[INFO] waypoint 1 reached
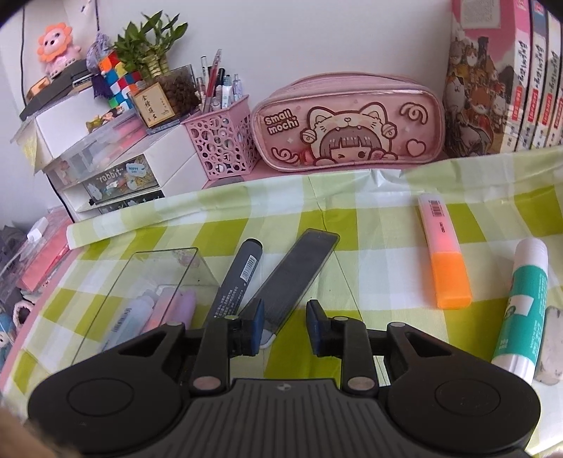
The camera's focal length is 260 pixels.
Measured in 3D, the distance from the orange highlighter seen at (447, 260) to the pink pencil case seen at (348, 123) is 17.3 cm.
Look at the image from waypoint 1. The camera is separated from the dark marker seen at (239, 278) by 18.3 cm.
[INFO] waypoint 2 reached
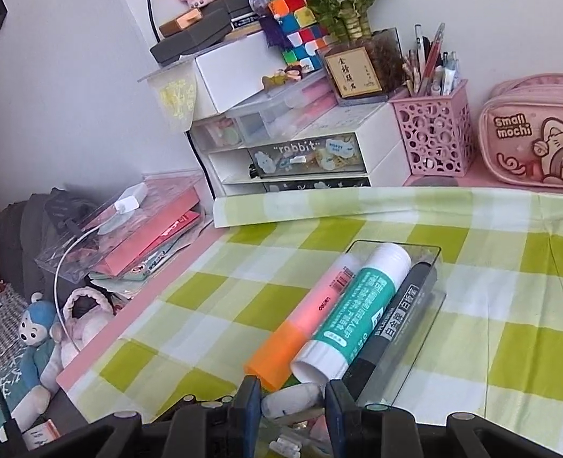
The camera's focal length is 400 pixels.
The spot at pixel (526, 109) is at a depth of 30.6 cm.
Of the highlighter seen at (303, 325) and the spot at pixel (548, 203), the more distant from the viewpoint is the spot at pixel (548, 203).
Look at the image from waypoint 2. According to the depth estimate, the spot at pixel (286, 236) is 43.9 cm from the camera.
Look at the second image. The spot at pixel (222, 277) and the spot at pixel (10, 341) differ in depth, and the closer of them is the spot at pixel (222, 277).
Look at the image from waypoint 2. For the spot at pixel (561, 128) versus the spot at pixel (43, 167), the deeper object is the spot at pixel (43, 167).
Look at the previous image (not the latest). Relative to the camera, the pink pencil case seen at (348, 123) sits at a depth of 24.7 cm.
